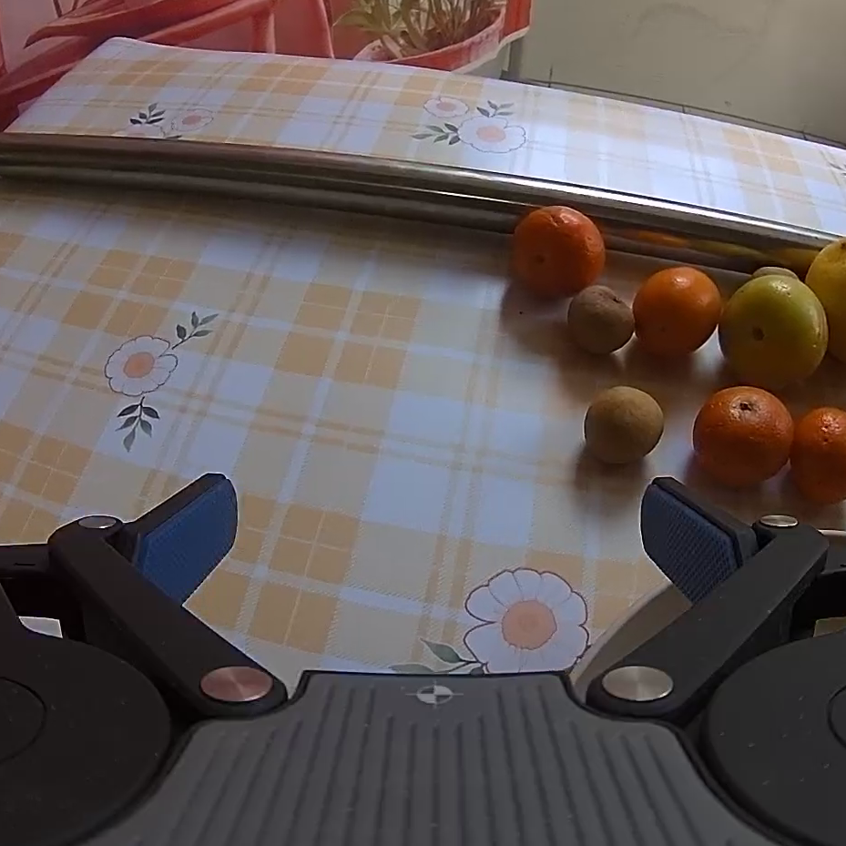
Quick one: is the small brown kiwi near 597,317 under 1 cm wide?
no

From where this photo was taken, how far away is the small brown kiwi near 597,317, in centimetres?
25.7 cm

